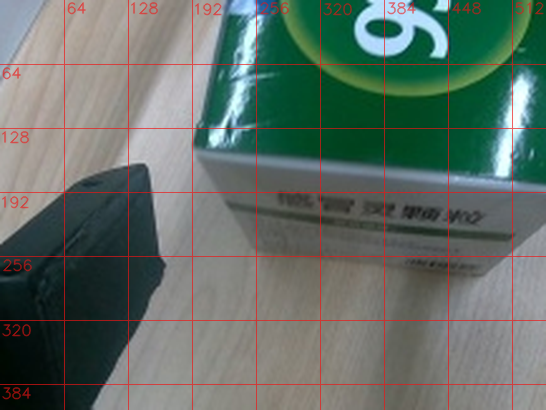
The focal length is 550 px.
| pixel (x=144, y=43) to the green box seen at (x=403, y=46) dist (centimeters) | 12.7 |
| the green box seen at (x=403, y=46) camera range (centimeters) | 11.0 |
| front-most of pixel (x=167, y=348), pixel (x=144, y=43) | pixel (x=167, y=348) |
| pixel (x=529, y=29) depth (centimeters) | 10.7 |
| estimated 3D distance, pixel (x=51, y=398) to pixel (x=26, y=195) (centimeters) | 13.5 |
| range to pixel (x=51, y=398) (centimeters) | 7.6 |
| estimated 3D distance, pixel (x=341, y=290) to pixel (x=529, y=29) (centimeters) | 9.5 |
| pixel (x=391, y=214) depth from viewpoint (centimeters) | 12.2 |
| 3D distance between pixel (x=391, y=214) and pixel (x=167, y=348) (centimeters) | 8.8 |
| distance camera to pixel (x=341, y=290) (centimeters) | 17.1 |
